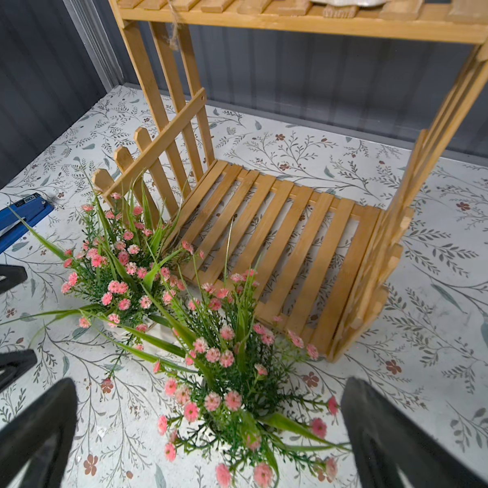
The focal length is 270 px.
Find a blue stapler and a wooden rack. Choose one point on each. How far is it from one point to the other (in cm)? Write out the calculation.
Blue stapler: at (32, 207), depth ≈ 51.2 cm
Wooden rack: at (479, 22), depth ≈ 14.3 cm
Offset in the image plane ≈ 48.4 cm
Depth offset = 51.2 − 14.3 = 36.9 cm
Total distance = √(offset in the image plane² + depth offset²) = √(48.4² + 36.9²) = 60.9 cm
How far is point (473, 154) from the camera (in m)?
0.472
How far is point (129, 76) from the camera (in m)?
0.774
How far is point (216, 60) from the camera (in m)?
0.590
